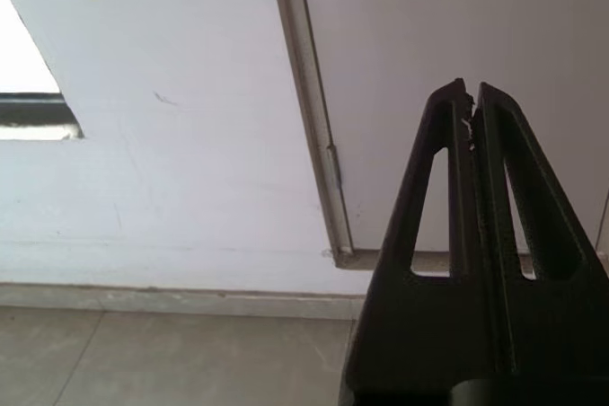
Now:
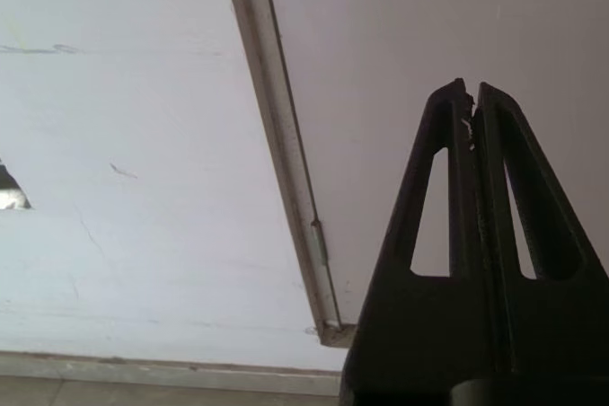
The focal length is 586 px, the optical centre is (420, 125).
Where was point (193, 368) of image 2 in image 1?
[221, 295]
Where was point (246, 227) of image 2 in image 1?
[271, 151]
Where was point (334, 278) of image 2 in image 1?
[347, 201]
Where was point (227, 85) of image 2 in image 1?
[257, 15]
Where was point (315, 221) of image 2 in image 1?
[331, 145]
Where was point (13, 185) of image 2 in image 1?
[70, 118]
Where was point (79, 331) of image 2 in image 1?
[119, 261]
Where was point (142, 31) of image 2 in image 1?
out of view
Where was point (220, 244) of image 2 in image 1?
[248, 168]
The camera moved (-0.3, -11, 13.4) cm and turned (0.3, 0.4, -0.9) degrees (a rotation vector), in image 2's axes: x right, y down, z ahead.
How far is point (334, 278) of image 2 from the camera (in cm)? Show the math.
In image 1: (347, 201)
Lens distortion: small
Corrected for the turn = (347, 201) rotated by (-0.3, -0.4, 0.9) degrees = (342, 203)
Disparity in y = 203 - 278 = -75 px
Pixels from centre = 203 - 125 = 78 px
Depth = (focal length * move down - pixels from centre * move ahead) / disparity = (586 * (-11) - 78 * 13.4) / (-75) = (-6446 - 1045.2) / (-75) = -7491.2 / (-75) = 99.9 cm
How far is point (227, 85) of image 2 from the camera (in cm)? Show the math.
In image 1: (257, 15)
Lens distortion: small
Corrected for the turn = (257, 15) rotated by (-0.3, -0.4, 0.9) degrees = (254, 15)
Disparity in y = 15 - 85 = -70 px
Pixels from centre = 15 - 125 = -110 px
Depth = (focal length * move down - pixels from centre * move ahead) / disparity = (586 * (-11) - (-110) * 13.4) / (-70) = (-6446 - (-1474)) / (-70) = -4972 / (-70) = 71.0 cm
